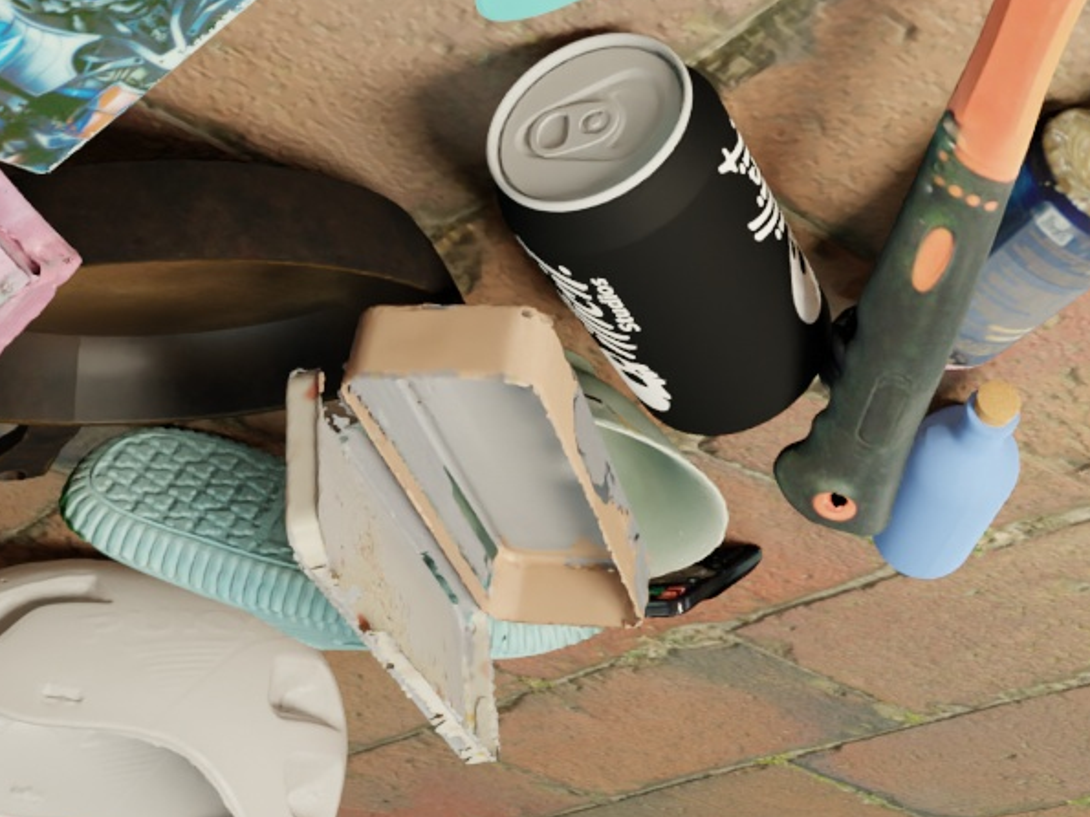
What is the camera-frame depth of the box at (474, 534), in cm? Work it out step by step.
Opposite edges: (465, 306), (465, 763)
Physical size across the view ~ 17.3 cm
Size in the image = 763 - 306 = 457 px
Focal length ~ 1680 px
Depth = focal length * physical size / size in the image = 1680 * 17.3 / 457 = 63.6 cm
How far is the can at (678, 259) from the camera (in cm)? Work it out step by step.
Opposite edges: (548, 53), (760, 425)
Physical size across the view ~ 14.8 cm
Size in the image = sqrt((760 - 548)**2 + (425 - 53)**2) = 428 px
Depth = focal length * physical size / size in the image = 1680 * 14.8 / 428 = 58.1 cm
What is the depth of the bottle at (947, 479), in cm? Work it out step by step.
Opposite edges: (999, 381), (917, 579)
Physical size across the view ~ 9.2 cm
Size in the image = sqrt((999 - 917)**2 + (579 - 381)**2) = 214 px
Depth = focal length * physical size / size in the image = 1680 * 9.2 / 214 = 72.2 cm
